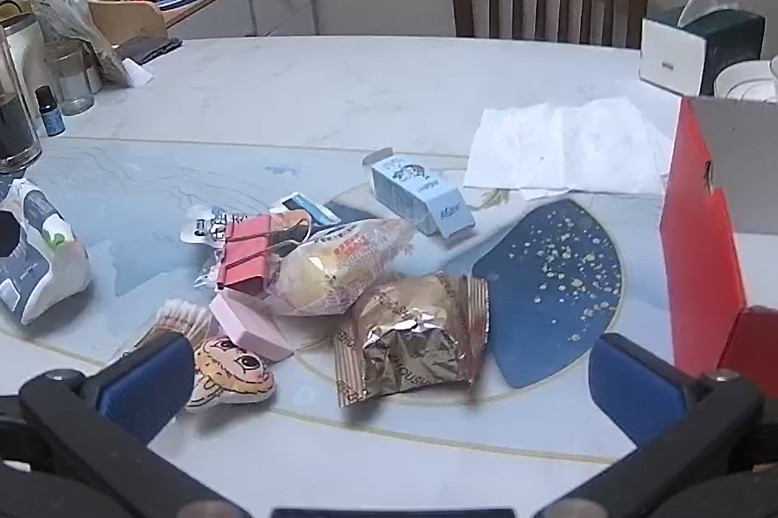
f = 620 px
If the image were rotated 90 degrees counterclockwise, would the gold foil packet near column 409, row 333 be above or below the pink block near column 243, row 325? above
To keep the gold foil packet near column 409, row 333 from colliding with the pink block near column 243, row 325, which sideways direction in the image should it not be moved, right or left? left
